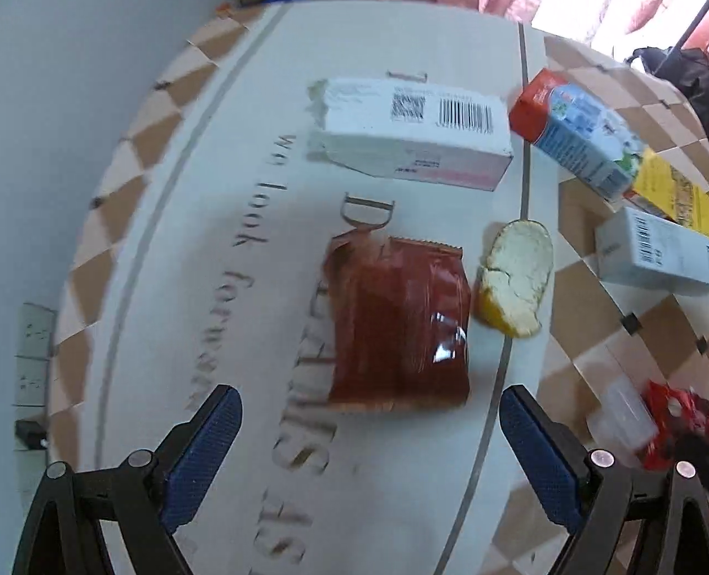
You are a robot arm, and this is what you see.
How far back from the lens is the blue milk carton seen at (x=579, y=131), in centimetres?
about 14.9 centimetres

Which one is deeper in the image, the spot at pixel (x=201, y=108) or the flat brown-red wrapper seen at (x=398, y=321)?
the spot at pixel (x=201, y=108)

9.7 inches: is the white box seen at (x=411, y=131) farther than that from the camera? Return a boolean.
false

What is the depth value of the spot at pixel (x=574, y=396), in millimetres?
about 140 millimetres

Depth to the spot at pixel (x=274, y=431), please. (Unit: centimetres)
about 15.0 centimetres

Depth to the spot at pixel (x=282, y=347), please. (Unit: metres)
about 0.160 metres

